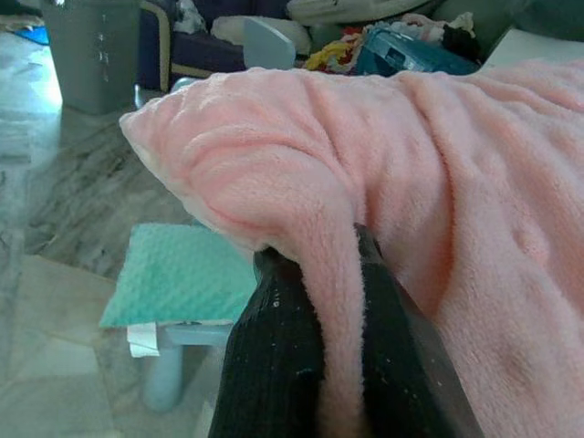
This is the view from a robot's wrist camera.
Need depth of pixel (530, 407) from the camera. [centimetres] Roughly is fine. Approx. 7cm
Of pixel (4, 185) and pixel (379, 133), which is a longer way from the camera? Pixel (4, 185)
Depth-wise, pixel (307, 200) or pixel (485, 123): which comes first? Pixel (307, 200)
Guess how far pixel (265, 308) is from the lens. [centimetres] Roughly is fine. Approx. 6cm
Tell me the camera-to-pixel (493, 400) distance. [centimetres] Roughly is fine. Approx. 7cm
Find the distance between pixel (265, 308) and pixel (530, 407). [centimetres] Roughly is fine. Approx. 5cm
